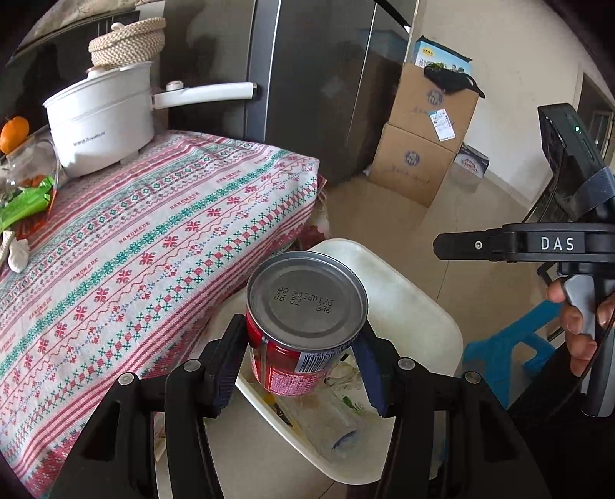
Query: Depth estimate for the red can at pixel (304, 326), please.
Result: Somewhere near 8 centimetres.
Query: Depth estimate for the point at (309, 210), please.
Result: Somewhere near 29 centimetres.
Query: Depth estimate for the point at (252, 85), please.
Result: Somewhere near 37 centimetres.
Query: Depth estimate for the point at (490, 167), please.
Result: Somewhere near 174 centimetres.
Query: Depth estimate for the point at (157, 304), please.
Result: Somewhere near 16 centimetres.
